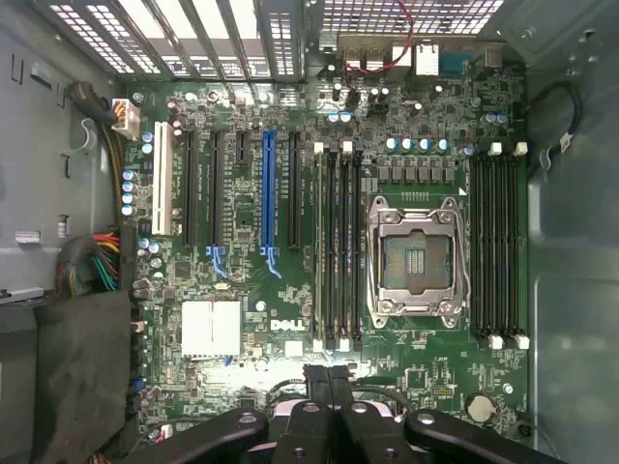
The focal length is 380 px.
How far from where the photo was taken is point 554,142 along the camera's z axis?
27.6cm

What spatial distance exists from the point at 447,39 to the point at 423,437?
27.5cm

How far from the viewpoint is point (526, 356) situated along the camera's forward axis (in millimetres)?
301

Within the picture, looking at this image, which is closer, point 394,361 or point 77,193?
point 77,193

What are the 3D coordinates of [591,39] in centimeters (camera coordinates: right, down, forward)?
(16.7, -11.6, 22.2)

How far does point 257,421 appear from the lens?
3.88 inches

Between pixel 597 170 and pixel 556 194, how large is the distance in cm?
4.1

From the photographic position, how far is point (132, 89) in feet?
0.997

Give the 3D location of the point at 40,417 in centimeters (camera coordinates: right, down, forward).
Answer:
(-13.2, 8.9, 18.6)

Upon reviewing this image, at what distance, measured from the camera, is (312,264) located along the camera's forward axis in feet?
0.987

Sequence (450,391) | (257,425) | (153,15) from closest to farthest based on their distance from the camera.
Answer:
1. (257,425)
2. (153,15)
3. (450,391)

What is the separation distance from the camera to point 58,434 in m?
0.198

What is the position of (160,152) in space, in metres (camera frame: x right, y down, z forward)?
(-0.113, -0.064, 0.290)

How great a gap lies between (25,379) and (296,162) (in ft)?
0.705

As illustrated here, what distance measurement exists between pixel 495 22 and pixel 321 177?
15.9cm

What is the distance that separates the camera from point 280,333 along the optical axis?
0.980ft

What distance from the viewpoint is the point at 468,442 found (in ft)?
0.301

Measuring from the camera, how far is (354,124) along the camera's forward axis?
0.306m

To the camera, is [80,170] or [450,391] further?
[450,391]

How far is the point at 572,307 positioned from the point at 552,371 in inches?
2.09

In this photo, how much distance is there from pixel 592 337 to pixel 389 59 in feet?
0.778

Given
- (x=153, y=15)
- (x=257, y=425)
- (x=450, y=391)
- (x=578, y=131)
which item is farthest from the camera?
(x=450, y=391)
